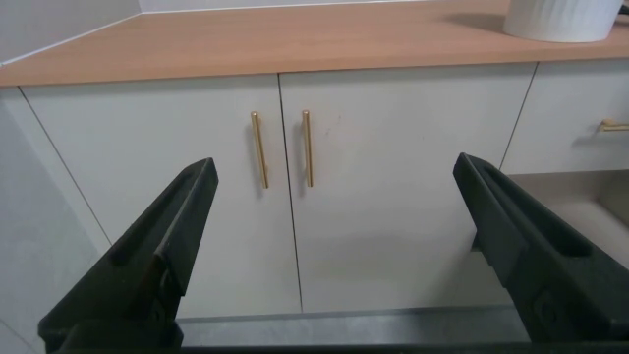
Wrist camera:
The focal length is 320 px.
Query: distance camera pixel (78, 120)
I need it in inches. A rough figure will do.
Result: 19
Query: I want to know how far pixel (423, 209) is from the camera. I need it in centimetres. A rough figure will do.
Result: 65
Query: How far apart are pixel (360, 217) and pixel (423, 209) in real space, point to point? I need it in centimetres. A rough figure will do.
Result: 13
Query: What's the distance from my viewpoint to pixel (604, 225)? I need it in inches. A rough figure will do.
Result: 28
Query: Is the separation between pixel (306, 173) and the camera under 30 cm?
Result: no
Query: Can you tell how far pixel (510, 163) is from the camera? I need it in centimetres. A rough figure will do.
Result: 59
